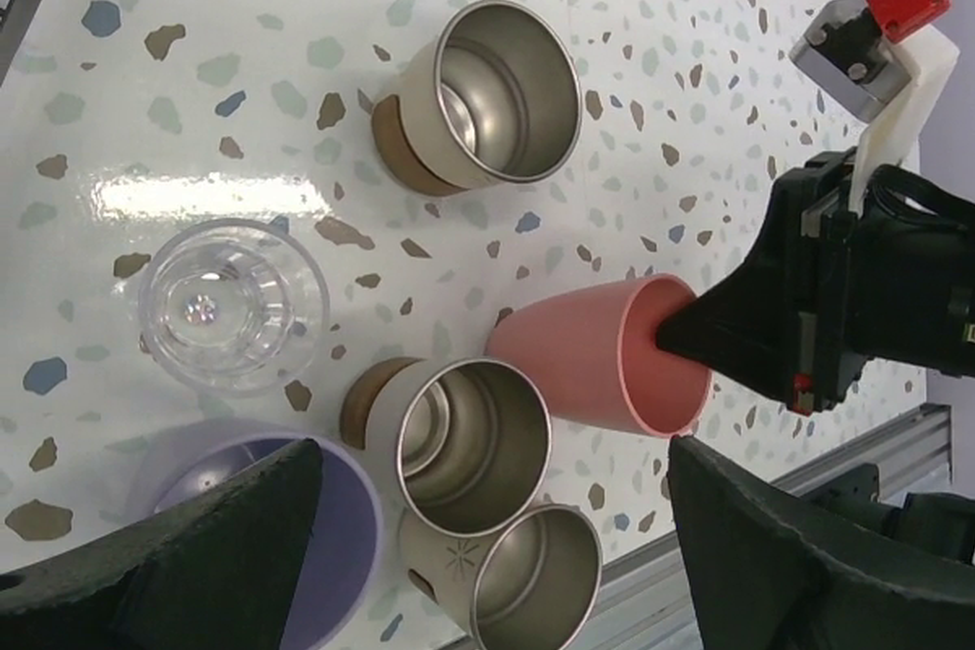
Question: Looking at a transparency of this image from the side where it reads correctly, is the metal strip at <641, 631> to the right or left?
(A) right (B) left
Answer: A

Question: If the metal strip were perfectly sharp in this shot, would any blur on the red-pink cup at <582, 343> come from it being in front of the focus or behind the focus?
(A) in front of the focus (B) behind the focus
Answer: A

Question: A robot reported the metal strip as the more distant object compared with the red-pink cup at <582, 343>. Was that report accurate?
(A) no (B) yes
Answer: B

